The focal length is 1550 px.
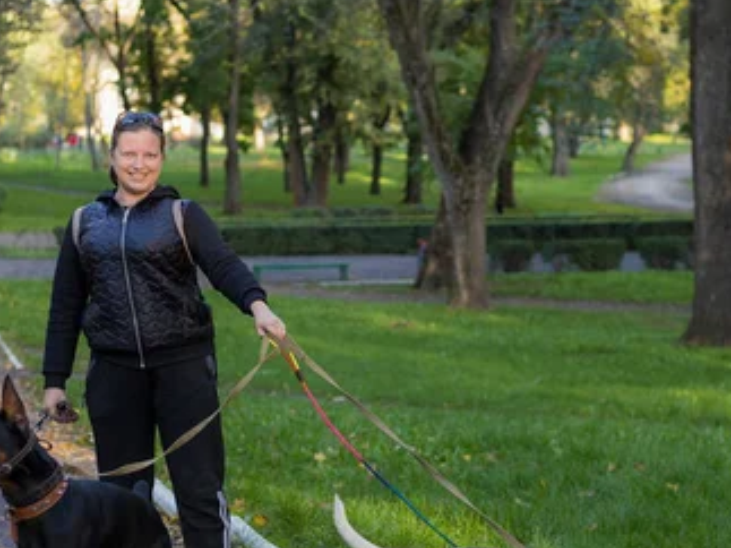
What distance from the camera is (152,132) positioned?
6035 millimetres

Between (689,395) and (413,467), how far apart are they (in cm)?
574

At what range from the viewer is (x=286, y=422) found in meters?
12.6

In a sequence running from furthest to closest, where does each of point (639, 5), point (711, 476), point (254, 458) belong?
point (639, 5)
point (254, 458)
point (711, 476)

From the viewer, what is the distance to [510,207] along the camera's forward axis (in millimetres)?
63943

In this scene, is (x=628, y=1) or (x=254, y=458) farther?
(x=628, y=1)

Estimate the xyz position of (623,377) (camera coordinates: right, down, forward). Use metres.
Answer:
(2.90, 1.16, 17.29)

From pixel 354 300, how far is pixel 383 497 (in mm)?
20720

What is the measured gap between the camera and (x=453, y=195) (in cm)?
2783

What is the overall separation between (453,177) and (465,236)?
3.53 ft

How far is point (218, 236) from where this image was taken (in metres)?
6.04

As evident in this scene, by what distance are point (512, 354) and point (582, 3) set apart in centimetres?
608

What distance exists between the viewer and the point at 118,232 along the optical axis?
6.07m

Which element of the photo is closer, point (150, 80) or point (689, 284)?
point (689, 284)

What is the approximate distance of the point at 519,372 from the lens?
18022 mm

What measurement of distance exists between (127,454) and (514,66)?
21.7 meters

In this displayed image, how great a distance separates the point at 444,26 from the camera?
133 feet

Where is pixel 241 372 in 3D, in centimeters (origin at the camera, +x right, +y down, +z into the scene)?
(-137, 108, 1707)

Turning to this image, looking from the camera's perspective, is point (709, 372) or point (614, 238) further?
point (614, 238)

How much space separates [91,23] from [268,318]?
201 ft

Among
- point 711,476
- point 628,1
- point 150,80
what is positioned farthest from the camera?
point 150,80

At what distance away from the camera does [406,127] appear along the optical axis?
61.9 metres

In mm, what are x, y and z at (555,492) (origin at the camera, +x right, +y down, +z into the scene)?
(1128, 1296, 9114)
